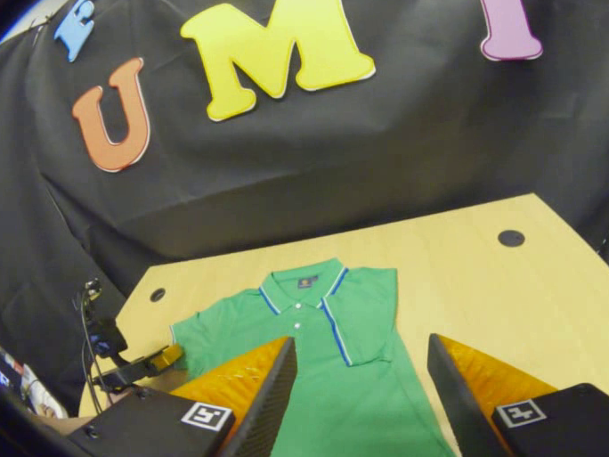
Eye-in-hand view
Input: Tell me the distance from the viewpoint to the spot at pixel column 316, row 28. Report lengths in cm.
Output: About 41.3 centimetres
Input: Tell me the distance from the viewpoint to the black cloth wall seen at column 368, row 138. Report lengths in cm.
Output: About 51.9 centimetres
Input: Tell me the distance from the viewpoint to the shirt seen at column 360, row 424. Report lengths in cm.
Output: About 27.2 centimetres
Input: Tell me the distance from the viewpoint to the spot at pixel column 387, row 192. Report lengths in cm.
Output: About 58.8 centimetres
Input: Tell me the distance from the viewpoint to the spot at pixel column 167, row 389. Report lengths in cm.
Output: About 38.5 centimetres
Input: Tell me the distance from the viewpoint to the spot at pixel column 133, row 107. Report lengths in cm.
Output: About 53.9 centimetres
